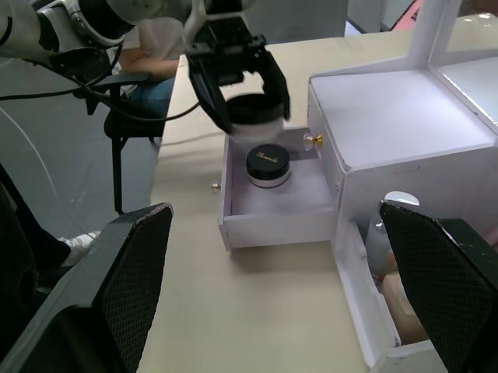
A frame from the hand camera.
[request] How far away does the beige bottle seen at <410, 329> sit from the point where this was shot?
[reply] approximately 20.3 cm
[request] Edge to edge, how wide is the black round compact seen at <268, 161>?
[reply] approximately 5.0 cm
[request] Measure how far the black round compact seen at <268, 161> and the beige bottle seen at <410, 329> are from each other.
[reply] approximately 21.8 cm
